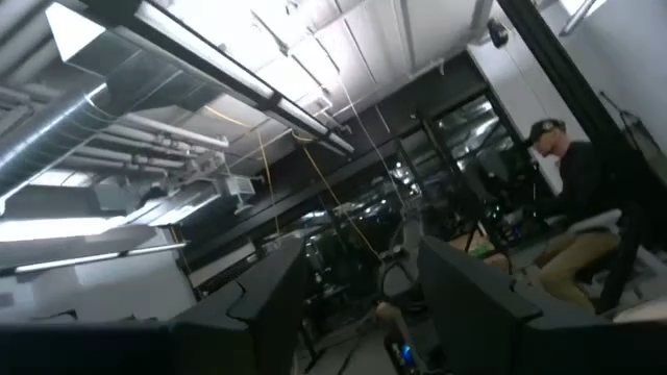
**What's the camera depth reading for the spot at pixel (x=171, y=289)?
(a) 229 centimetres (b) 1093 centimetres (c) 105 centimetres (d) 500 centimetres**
(d) 500 centimetres

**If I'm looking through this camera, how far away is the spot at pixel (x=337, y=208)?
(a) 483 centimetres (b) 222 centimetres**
(a) 483 centimetres

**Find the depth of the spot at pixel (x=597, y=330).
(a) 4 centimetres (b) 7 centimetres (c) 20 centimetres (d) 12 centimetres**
(a) 4 centimetres

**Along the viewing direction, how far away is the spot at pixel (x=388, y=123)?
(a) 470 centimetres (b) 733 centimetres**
(a) 470 centimetres

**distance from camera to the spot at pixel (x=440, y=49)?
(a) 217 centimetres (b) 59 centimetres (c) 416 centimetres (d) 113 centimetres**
(c) 416 centimetres

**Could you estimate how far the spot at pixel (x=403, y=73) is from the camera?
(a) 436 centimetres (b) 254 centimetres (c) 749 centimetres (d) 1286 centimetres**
(a) 436 centimetres

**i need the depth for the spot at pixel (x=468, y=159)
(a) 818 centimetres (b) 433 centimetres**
(b) 433 centimetres

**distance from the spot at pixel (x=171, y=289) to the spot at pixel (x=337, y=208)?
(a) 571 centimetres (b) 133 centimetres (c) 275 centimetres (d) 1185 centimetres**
(c) 275 centimetres

